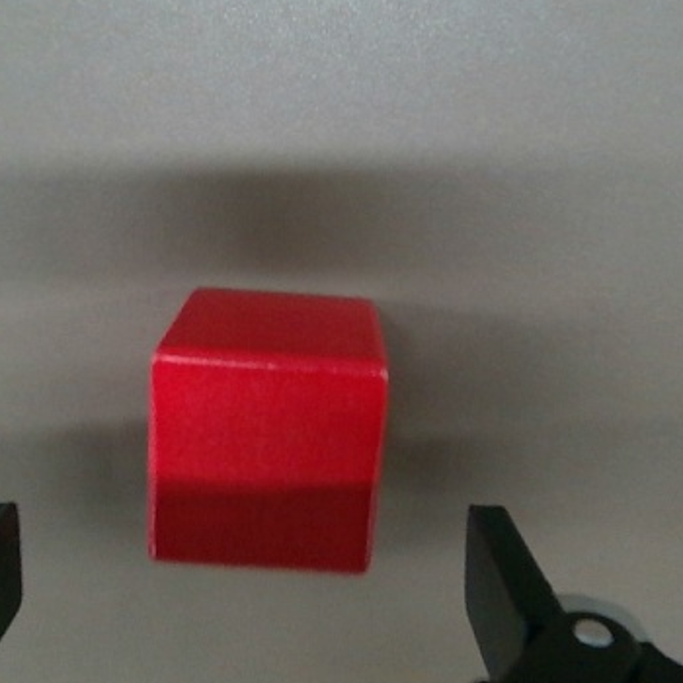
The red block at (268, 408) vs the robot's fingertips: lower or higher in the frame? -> higher
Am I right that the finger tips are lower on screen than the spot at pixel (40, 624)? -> no
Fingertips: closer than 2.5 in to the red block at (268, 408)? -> yes
